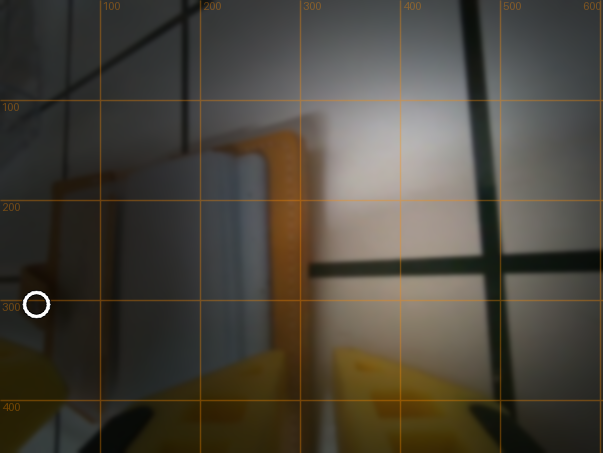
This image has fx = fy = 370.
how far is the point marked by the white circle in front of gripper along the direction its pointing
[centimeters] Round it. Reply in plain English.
7 centimeters forward.
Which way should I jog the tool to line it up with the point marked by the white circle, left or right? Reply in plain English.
Left for the point marked by the white circle.
